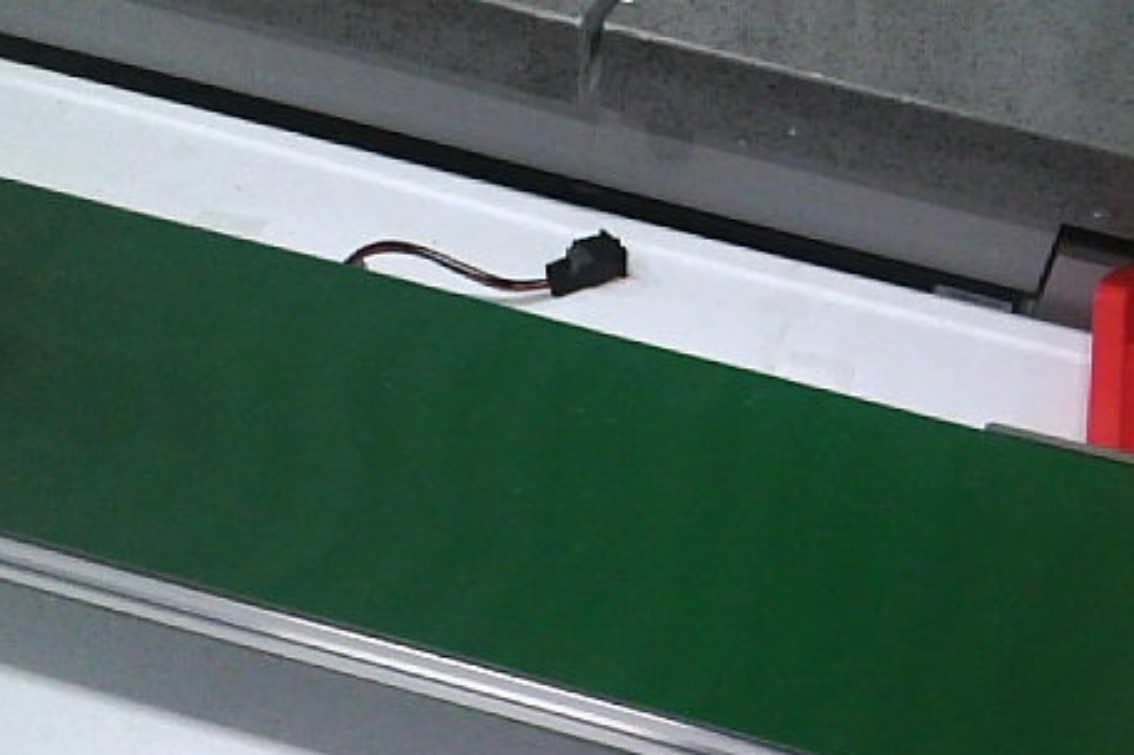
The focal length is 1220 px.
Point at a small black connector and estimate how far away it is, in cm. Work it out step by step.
Location: (594, 257)
Endpoints: (546, 276), (624, 250)
Apparent size = sqrt((624 - 546)^2 + (276 - 250)^2) = 82 px
Real size: about 3.8 cm
Depth = focal length * real size / apparent size = 1220 * 3.8 / 82 = 56.5 cm
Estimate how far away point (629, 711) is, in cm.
33.5
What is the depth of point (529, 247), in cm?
58.0
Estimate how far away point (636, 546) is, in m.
0.372
